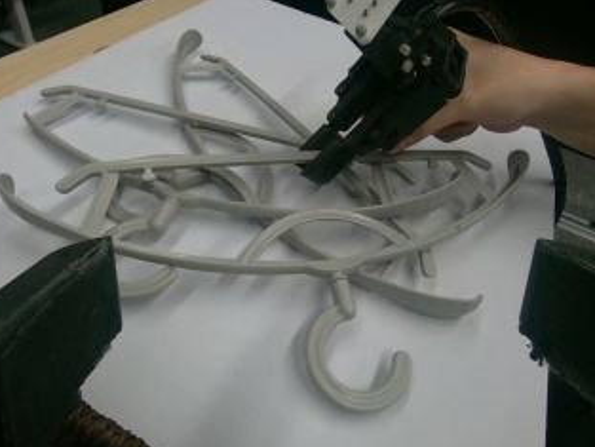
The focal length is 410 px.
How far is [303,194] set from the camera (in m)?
0.356

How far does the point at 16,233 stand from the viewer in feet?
0.936

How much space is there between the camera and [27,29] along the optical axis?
5.450 feet

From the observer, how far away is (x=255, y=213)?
1.047 feet

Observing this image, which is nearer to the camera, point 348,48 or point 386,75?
point 386,75

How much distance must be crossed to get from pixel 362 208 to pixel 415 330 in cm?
10.2

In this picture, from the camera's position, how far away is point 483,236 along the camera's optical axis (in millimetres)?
358

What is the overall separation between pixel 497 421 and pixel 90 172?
0.326 meters

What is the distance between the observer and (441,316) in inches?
11.64

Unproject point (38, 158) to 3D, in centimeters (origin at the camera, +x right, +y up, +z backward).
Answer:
(-21.6, 5.4, -33.6)

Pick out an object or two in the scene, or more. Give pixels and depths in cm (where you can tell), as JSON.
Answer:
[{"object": "hook-ended hanger", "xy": [316, 356]}, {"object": "long bar", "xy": [194, 162], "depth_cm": 32.6}]

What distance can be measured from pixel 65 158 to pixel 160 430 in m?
0.241

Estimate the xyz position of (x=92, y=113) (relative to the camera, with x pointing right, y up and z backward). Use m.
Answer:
(-0.197, 0.106, -0.387)

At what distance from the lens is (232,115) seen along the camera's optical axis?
16.49 inches

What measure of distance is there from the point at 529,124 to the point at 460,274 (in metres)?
0.136

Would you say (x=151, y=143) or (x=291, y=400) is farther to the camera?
(x=151, y=143)

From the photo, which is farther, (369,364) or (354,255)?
(354,255)

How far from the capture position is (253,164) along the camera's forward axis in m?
0.336
